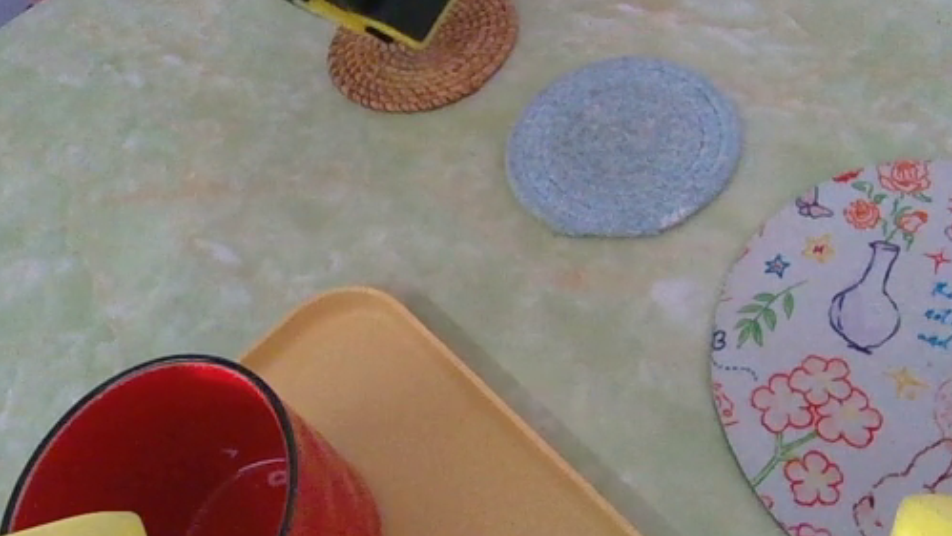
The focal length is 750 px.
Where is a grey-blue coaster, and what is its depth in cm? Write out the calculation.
Position in the image: (624, 144)
Edges: (508, 147), (741, 147)
Span in the image = 741 - 508 = 233 px
Actual span ≈ 10.7 cm
Distance = focal length * actual span / span in the image = 750 * 10.7 / 233 = 34.4 cm
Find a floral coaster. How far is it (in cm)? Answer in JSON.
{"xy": [939, 344], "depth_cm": 27.2}
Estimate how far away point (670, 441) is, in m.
0.274
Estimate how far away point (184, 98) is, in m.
0.431
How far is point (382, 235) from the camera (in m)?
0.350
